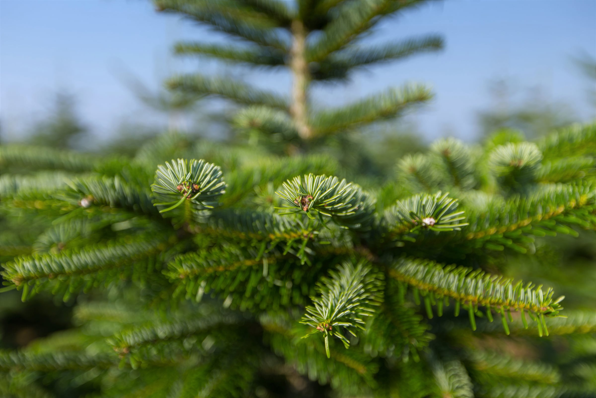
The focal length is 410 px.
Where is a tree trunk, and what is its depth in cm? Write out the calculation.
Position in the image: (299, 80)
Endpoints: (297, 20), (303, 139)
Size in pixels = √((303 - 297)² + (139 - 20)²) = 119 px
Real size ≈ 20.0 cm
Distance from the camera = focal length · real size / size in pixels = 410 · 20.0 / 119 = 68.9 cm
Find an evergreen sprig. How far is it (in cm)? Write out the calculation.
Position in the image: (475, 292)
Endpoints: (389, 272), (559, 311)
Size in pixels = √((559 - 389)² + (311 - 272)²) = 174 px
Real size ≈ 13.0 cm
Distance from the camera = focal length · real size / size in pixels = 410 · 13.0 / 174 = 30.6 cm
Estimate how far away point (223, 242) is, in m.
0.36
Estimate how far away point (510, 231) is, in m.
0.34
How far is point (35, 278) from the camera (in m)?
0.32
